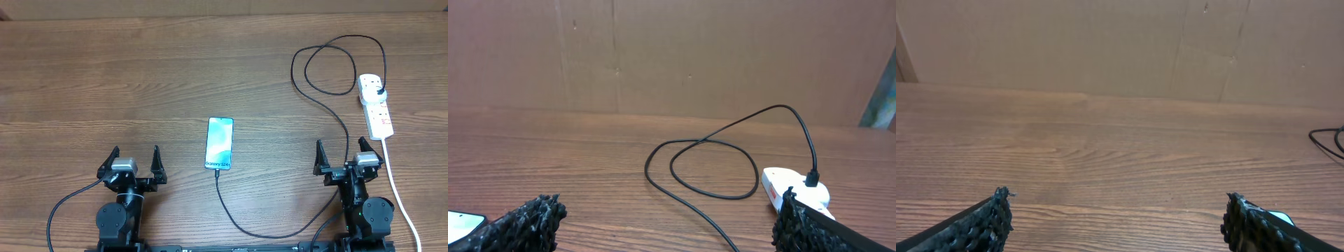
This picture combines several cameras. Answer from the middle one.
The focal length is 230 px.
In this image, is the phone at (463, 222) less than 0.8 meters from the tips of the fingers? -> yes
